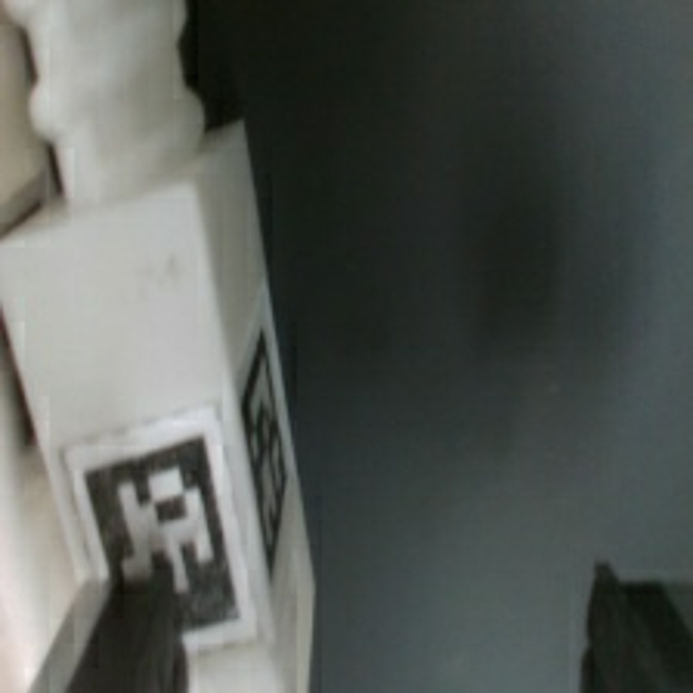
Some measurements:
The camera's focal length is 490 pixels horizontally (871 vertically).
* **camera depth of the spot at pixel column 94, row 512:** 4.1in
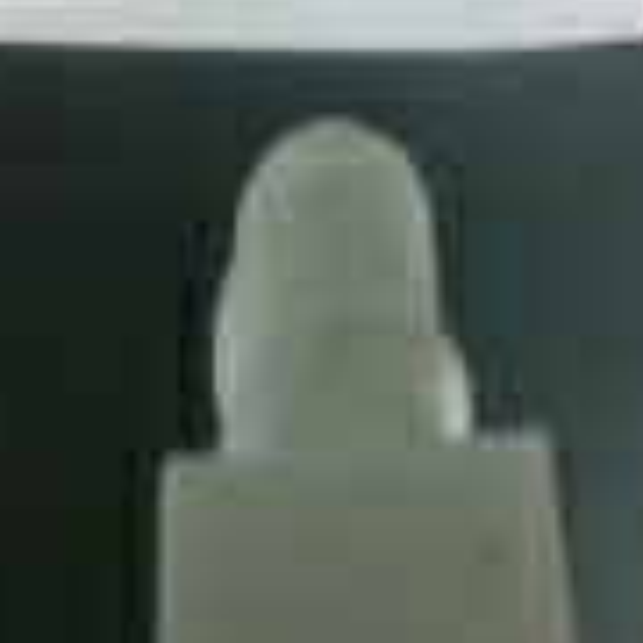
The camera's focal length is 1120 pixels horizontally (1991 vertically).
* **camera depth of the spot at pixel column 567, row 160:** 9.9in
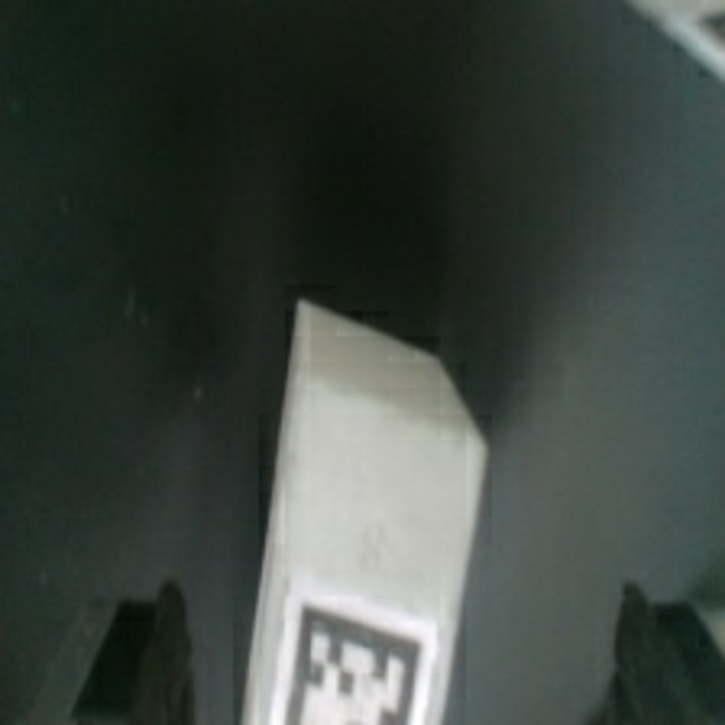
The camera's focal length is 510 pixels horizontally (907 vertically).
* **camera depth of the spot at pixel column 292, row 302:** 4.0in
